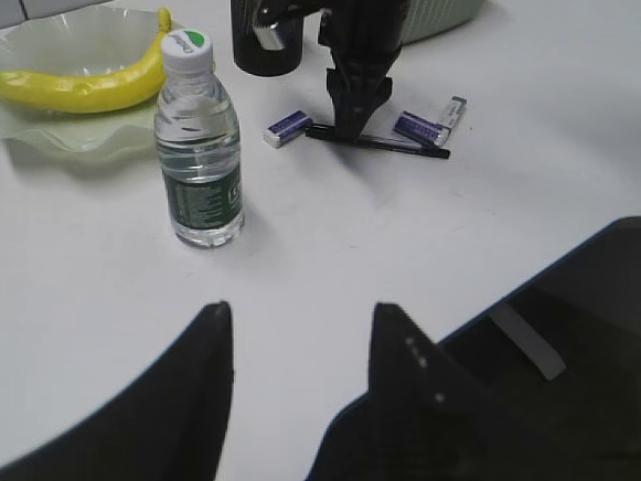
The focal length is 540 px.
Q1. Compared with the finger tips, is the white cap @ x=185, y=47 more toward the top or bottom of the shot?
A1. The white cap @ x=185, y=47 is nearer the top of the shot than the finger tips.

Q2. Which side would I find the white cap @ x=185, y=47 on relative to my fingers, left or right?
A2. Pretty sure it's left.

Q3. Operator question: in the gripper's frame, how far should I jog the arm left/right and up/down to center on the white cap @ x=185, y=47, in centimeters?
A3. The gripper should go 6.5cm to the left and 4.2cm up.

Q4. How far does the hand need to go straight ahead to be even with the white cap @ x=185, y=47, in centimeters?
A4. Looks like 23.4cm.

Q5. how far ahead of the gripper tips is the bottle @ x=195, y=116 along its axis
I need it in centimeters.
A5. The bottle @ x=195, y=116 is 24.5cm ahead.

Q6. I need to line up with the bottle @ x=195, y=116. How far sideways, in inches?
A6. That's 2.5in to the left.

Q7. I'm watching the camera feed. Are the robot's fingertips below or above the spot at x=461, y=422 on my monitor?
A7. The robot's fingertips appear above the spot at x=461, y=422 in the photo.

